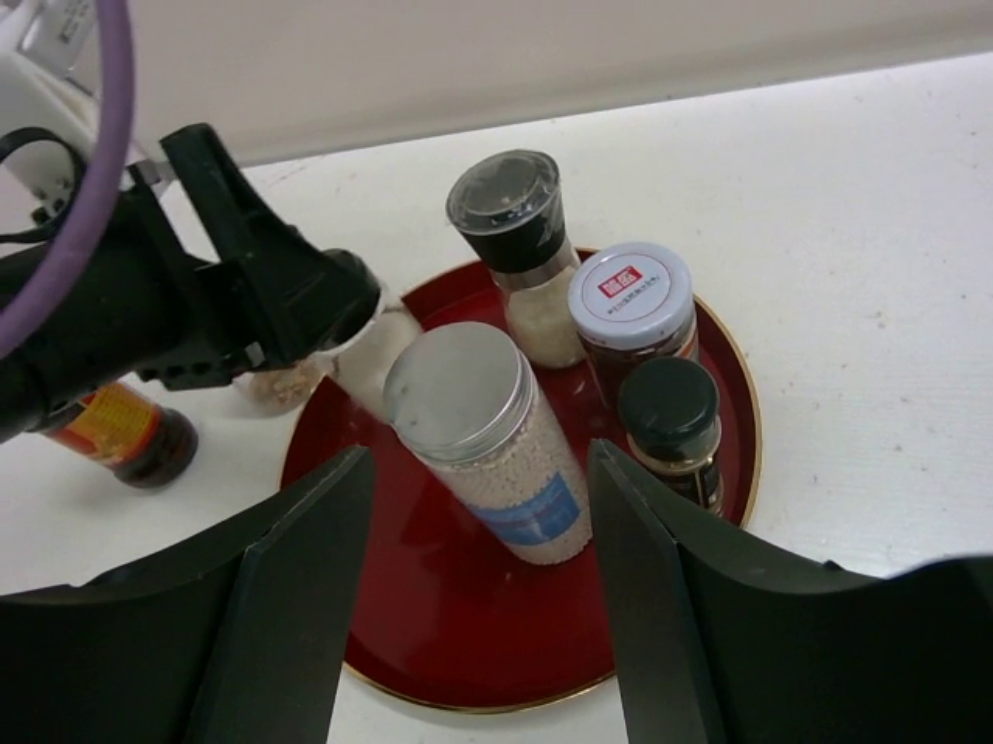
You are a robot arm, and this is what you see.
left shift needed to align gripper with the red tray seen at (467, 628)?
Yes
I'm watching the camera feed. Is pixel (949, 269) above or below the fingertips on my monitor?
Above
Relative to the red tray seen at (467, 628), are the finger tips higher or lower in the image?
Higher
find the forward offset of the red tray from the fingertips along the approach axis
~2.8cm
